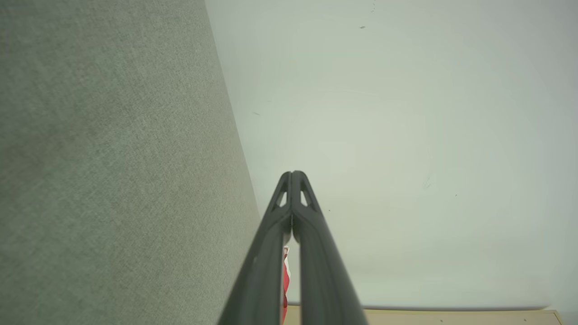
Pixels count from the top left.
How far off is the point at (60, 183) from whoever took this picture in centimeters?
14.1
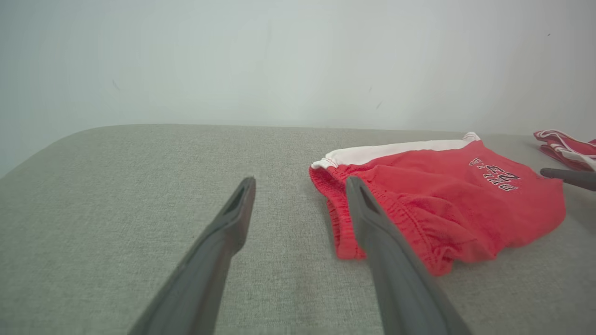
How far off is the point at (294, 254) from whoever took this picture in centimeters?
18.9
